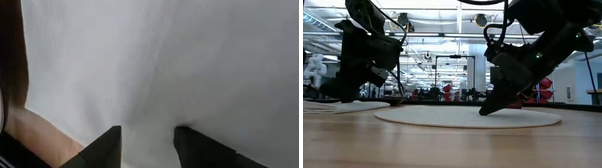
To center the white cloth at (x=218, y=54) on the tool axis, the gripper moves 0.02 m to the right and 0.04 m up.
